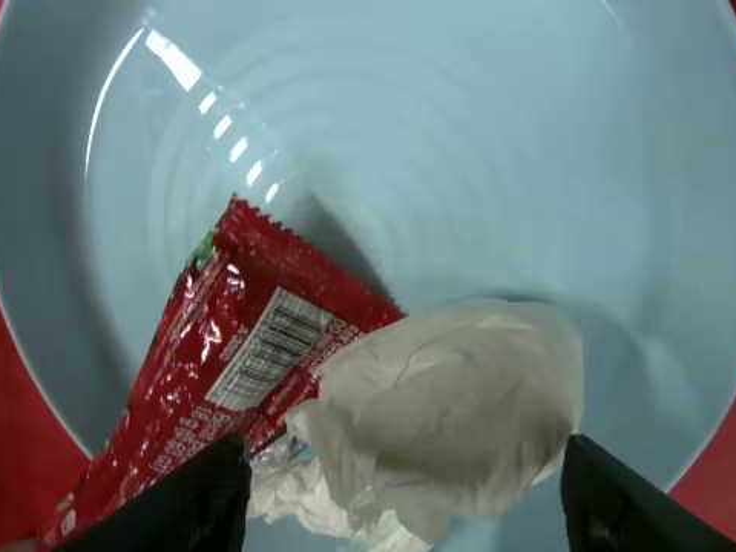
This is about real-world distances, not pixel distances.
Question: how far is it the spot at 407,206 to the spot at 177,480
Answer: Approximately 7.9 centimetres

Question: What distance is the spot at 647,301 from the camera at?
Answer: Approximately 11.1 centimetres

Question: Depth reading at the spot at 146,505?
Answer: Approximately 6.7 centimetres

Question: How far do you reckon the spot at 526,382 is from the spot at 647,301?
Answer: Approximately 3.7 centimetres

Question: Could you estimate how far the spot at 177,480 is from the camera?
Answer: Approximately 7.4 centimetres

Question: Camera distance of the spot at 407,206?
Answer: Approximately 12.5 centimetres

